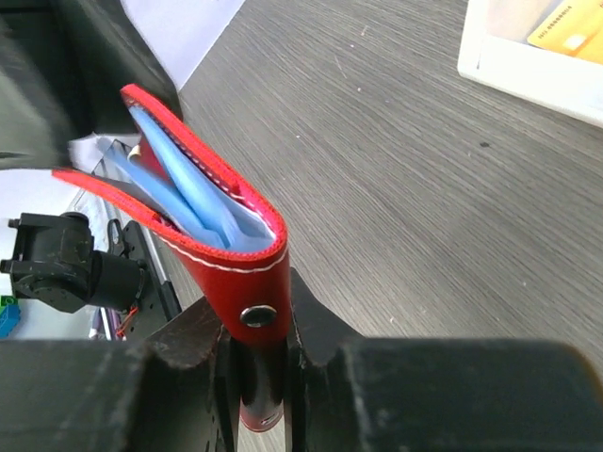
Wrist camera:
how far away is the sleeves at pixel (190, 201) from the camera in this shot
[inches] ~3.0 inches
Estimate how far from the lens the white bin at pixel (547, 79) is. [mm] ~240 millimeters
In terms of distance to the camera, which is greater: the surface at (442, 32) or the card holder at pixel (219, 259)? the surface at (442, 32)
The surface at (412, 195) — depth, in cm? ~31.1 centimeters
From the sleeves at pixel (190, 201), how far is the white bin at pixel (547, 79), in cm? ~24.2 centimeters
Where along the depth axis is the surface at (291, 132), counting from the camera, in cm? ~41.3 centimeters
